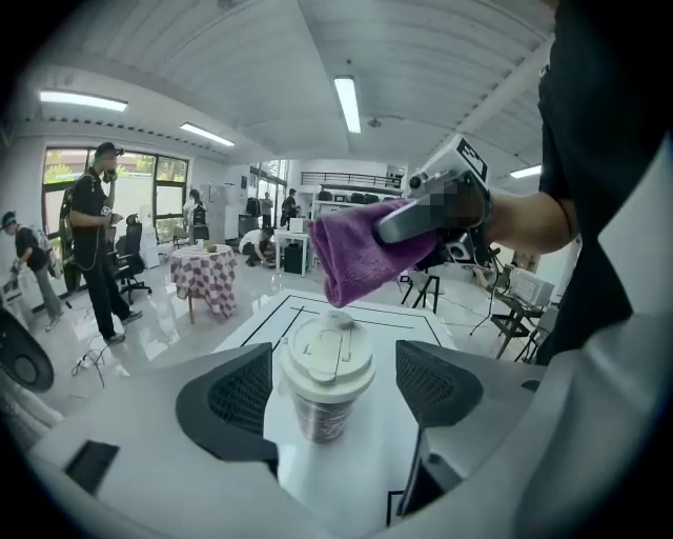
The spot at pixel (x=260, y=244) or the spot at pixel (x=329, y=225), which one's closer? the spot at pixel (x=329, y=225)
How far into the scene is the spot at pixel (x=226, y=170), counting from the camera? 3.91m
How far back from the lens is the spot at pixel (x=365, y=155)? 3.39m
How much is the distance from the spot at pixel (x=365, y=155) to the spot at pixel (x=260, y=244)? 3.27m
How far off is the spot at pixel (x=226, y=170) from the spot at pixel (x=329, y=225)? 5.93m
